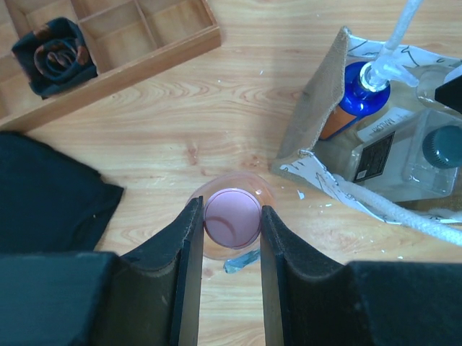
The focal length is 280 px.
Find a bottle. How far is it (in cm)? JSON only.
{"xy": [413, 163], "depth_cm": 24.3}
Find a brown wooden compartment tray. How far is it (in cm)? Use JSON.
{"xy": [137, 39], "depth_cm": 42.4}
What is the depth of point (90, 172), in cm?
40.3
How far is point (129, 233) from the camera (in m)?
0.405
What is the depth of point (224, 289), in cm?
39.8
